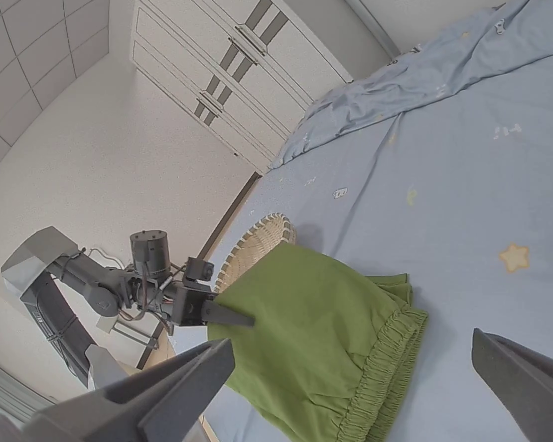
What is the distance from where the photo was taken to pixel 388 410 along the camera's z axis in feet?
0.733

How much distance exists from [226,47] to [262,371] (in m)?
1.796

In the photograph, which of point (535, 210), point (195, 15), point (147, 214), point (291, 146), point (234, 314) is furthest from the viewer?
point (147, 214)

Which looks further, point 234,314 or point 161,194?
point 161,194

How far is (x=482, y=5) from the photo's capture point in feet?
2.679

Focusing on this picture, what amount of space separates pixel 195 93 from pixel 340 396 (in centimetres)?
240.0

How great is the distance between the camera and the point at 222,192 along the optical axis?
11.978ft

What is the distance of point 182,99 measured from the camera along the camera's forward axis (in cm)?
231.2

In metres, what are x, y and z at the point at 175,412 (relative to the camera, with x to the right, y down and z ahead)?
(-0.030, 0.051, 0.061)

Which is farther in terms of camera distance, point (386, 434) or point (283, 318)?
point (283, 318)

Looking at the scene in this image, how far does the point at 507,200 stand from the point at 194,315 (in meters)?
0.449

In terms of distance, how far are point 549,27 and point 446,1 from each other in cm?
111.3

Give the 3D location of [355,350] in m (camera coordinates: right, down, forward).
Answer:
(0.081, 0.144, 0.259)

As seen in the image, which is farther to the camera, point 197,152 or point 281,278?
point 197,152

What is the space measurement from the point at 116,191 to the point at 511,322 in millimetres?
3845

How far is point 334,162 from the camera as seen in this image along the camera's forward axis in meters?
0.791

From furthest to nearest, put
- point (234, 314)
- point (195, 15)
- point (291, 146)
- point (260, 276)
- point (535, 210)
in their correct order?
point (195, 15)
point (291, 146)
point (260, 276)
point (234, 314)
point (535, 210)

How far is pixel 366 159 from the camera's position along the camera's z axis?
0.627m

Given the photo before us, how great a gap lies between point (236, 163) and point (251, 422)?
350.2 cm

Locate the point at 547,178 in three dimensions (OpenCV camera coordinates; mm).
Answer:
(333, -54, 205)

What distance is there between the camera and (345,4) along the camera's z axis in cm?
126.8

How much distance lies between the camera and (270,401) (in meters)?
0.280

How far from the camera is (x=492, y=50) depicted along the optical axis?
0.378 m
